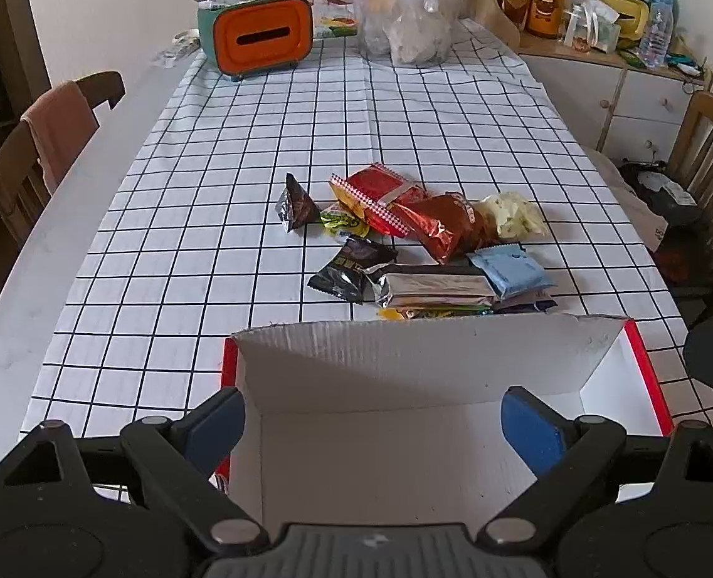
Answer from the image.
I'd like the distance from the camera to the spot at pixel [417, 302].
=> About 39.7 centimeters.
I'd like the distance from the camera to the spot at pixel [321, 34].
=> About 92.8 centimeters.
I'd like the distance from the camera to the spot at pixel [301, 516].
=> About 31.3 centimeters.
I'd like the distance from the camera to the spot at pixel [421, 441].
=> About 35.1 centimeters.
